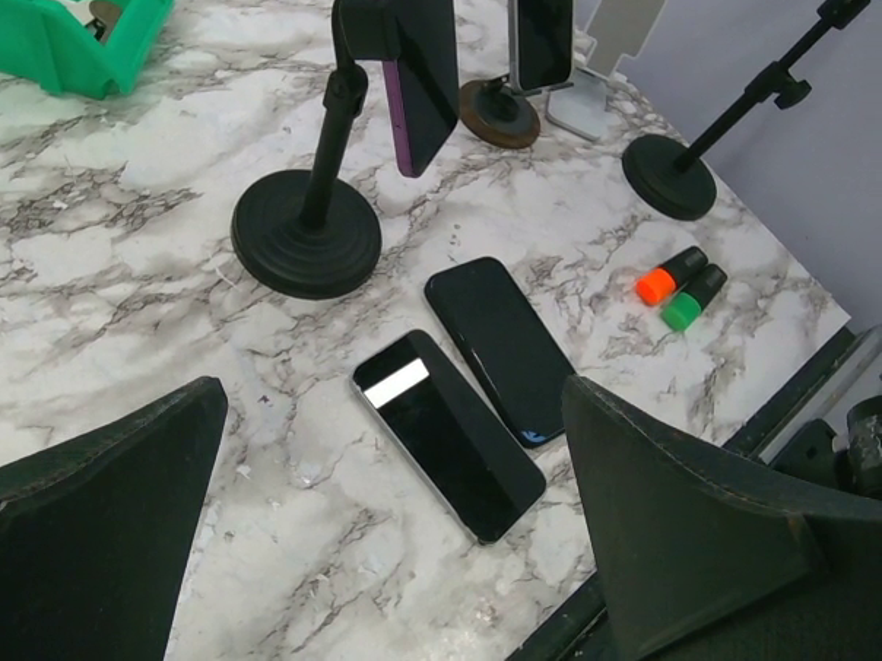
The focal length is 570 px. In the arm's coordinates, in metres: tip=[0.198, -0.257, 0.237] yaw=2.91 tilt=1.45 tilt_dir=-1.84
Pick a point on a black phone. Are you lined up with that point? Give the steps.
Black phone: at (422, 399)
Going straight down, the gripper lands at: (281, 550)
Error right in the picture ≈ 0.081 m
Error up in the picture ≈ 0.101 m
Picture right, in the arm's axes = (cos(yaw), sin(yaw)) = (cos(2.91), sin(2.91)) = (-0.973, 0.230)
Picture up, in the arm's axes = (-sin(yaw), cos(yaw)) = (-0.230, -0.973)
Move = error right × picture right + error up × picture up = 0.081 × (-0.973, 0.230) + 0.101 × (-0.230, -0.973) = (-0.102, -0.080) m
Target = tip + move = (0.198, -0.257) + (-0.102, -0.080) = (0.096, -0.337) m
Distance to move = √((-0.102)² + (-0.080)²) = 0.130 m
Lined up (within 0.02 m)? 0.130 ≥ 0.02, so no
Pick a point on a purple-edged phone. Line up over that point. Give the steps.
Purple-edged phone: at (422, 80)
Going straight down, the gripper lands at: (281, 550)
Error right in the picture ≈ 0.019 m
Error up in the picture ≈ 0.186 m
Picture right, in the arm's axes = (cos(yaw), sin(yaw)) = (cos(2.91), sin(2.91)) = (-0.973, 0.230)
Picture up, in the arm's axes = (-sin(yaw), cos(yaw)) = (-0.230, -0.973)
Move = error right × picture right + error up × picture up = 0.019 × (-0.973, 0.230) + 0.186 × (-0.230, -0.973) = (-0.061, -0.177) m
Target = tip + move = (0.198, -0.257) + (-0.061, -0.177) = (0.137, -0.434) m
Distance to move = √((-0.061)² + (-0.177)²) = 0.187 m
Already lined up (within 0.02 m)? 0.187 ≥ 0.02, so no
